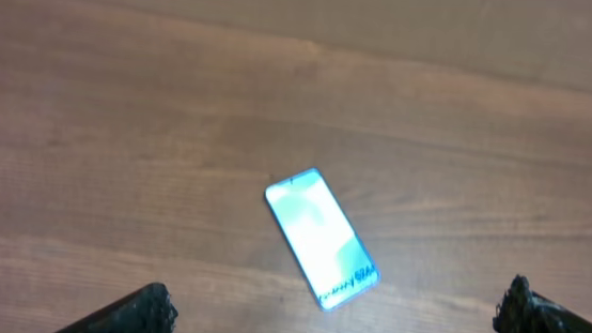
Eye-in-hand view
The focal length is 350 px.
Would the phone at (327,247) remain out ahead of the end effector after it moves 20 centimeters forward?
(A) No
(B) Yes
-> B
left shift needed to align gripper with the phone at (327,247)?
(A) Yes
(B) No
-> A
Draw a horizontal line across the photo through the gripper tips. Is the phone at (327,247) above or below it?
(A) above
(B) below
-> A
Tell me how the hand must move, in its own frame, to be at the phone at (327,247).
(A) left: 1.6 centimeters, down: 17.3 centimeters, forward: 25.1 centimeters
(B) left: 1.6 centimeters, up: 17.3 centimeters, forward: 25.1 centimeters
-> A
